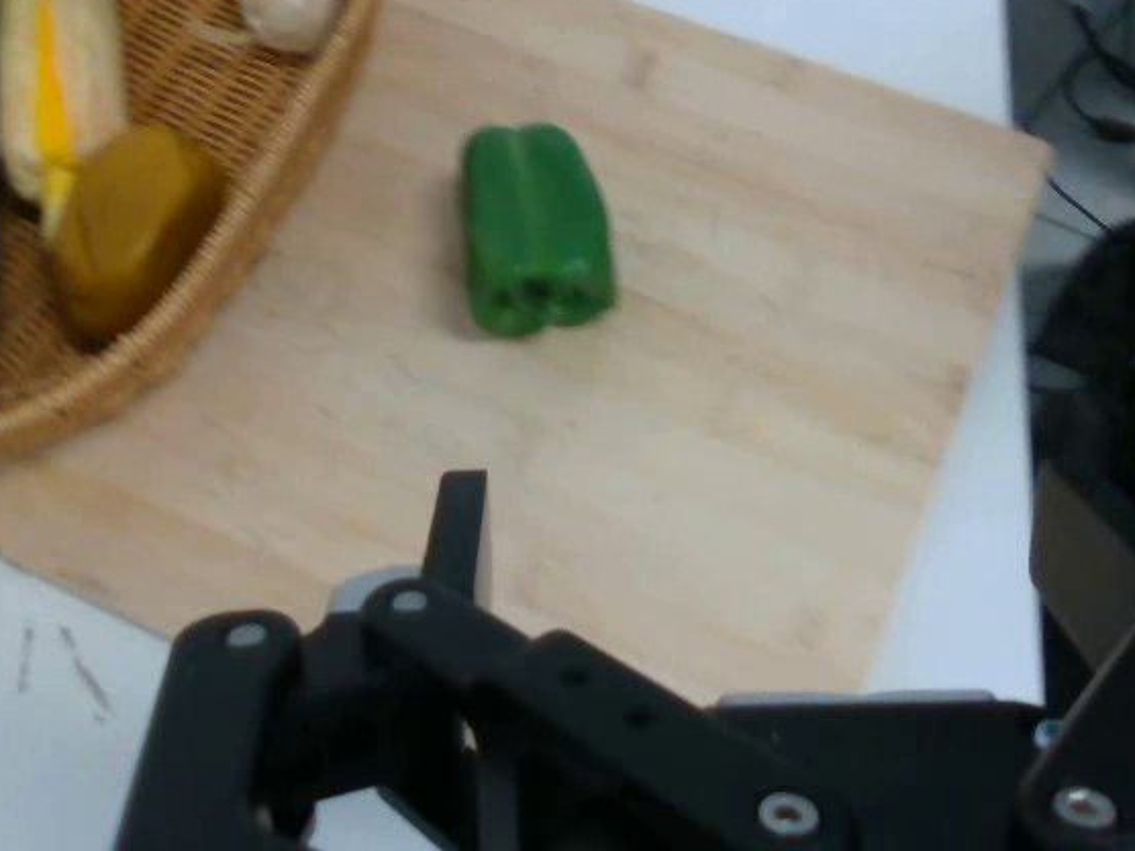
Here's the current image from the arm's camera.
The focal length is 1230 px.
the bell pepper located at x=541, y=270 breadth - 5.7 centimeters
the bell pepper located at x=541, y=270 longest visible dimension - 8.5 centimeters
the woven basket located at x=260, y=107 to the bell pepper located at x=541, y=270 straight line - 18.6 centimeters
